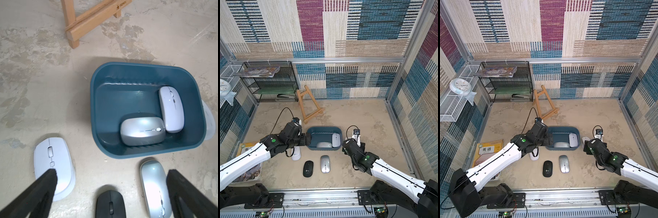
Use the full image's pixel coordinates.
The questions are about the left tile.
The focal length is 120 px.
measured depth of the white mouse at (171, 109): 28.9 cm.
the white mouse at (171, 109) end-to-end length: 10.9 cm.
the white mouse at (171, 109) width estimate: 5.6 cm.
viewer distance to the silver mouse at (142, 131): 25.8 cm.
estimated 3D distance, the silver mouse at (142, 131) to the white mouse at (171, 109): 9.3 cm.
